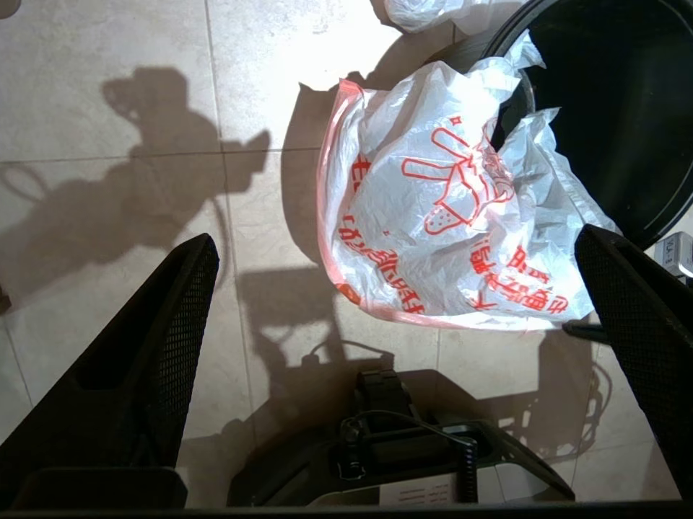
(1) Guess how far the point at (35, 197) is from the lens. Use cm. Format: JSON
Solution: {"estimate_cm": 58.1}
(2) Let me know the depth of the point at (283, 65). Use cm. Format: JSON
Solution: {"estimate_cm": 58.6}
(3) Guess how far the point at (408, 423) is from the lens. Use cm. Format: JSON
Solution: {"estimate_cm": 62.6}
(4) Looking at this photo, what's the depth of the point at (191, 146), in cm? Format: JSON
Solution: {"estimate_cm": 59.7}
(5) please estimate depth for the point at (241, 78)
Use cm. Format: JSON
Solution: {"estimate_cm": 58.3}
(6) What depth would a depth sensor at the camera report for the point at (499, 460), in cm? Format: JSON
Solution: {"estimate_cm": 53.4}
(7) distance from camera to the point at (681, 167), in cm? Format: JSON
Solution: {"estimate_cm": 44.4}
